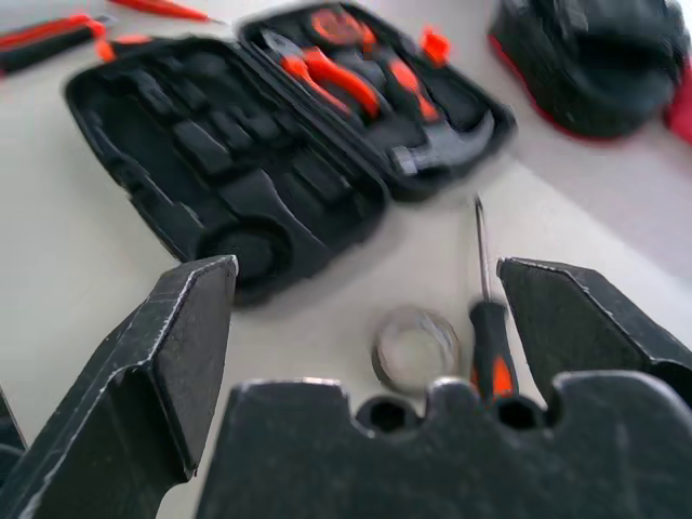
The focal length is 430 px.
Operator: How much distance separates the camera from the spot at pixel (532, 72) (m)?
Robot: 0.373
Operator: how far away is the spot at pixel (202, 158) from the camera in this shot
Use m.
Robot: 0.293
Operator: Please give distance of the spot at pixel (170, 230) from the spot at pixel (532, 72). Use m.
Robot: 0.326
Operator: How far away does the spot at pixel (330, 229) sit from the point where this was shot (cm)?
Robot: 27.5
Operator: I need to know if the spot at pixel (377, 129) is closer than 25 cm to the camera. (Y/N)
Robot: N
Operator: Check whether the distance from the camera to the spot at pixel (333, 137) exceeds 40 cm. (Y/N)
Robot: N
